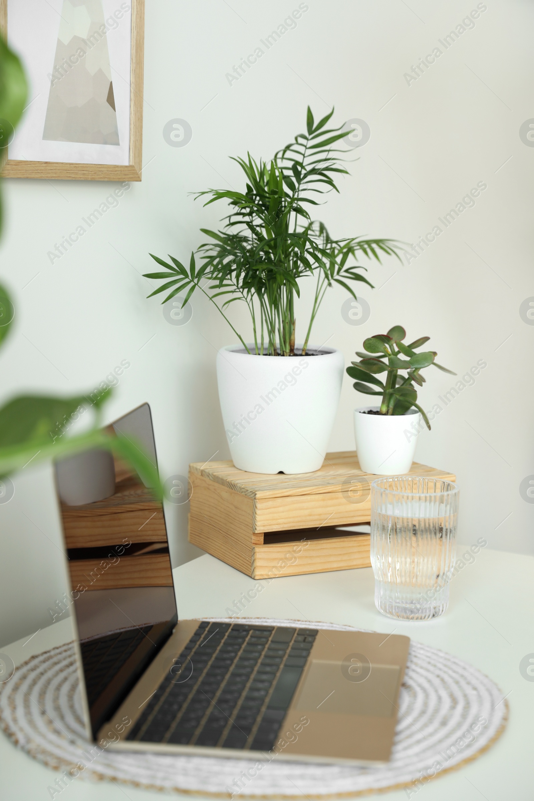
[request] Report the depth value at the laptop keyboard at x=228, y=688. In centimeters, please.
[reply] Roughly 75cm.
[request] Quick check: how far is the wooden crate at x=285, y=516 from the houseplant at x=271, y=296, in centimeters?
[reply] Straight line: 22cm.
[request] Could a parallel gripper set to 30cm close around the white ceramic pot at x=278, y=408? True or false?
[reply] true
